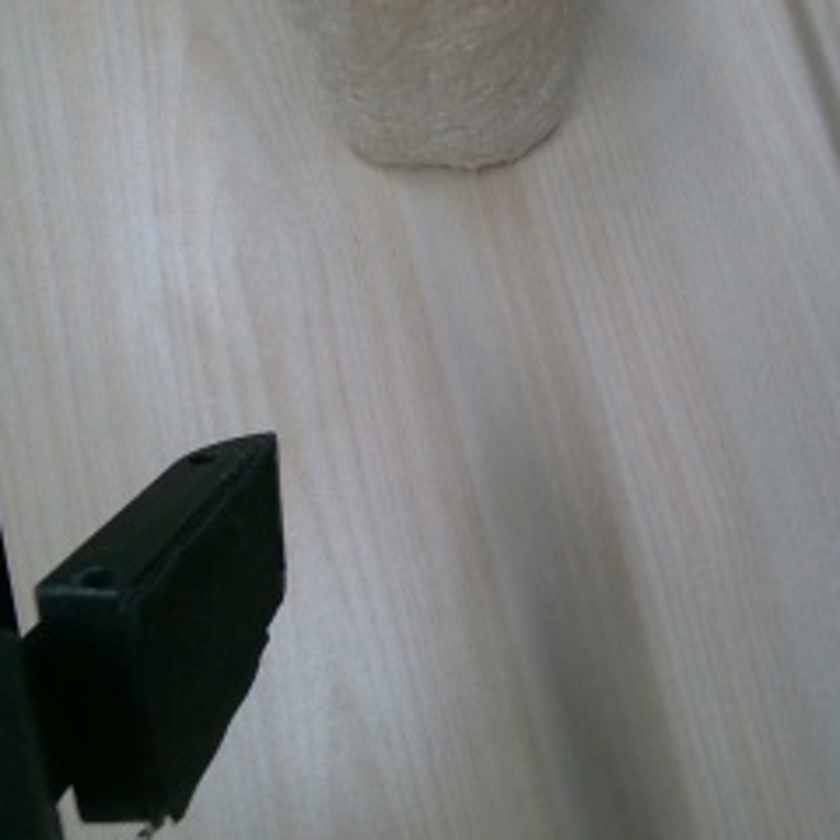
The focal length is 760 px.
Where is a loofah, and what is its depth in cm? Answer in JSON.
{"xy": [446, 71], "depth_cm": 14.1}
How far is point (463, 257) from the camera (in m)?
0.17
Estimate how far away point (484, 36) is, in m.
0.13
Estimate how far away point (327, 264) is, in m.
0.18
